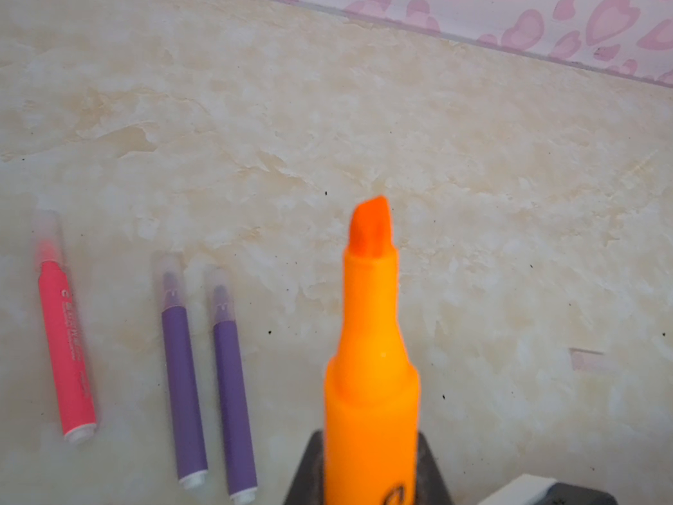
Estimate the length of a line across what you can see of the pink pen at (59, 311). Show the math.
Real span ≈ 14.9 cm
Opposite edges: (41, 211), (82, 440)
Span in pixels = √((82 − 41)² + (440 − 211)²) = 233 px
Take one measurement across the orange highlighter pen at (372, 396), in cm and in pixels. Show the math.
Real span ≈ 1.4 cm
Opposite edges: (325, 396), (418, 397)
Span in pixels = √((418 − 325)² + (397 − 396)²) = 93 px
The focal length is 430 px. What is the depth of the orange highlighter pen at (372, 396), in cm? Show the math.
Depth = focal length × real span ÷ span in pixels = 430 × 1.4 ÷ 93 = 6.5 cm
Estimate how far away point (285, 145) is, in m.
0.394
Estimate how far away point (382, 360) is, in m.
0.064
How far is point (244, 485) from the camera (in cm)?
24.0
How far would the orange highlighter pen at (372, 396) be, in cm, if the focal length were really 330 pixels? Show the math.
Depth = focal length × real span ÷ span in pixels = 330 × 1.4 ÷ 93 = 5.0 cm
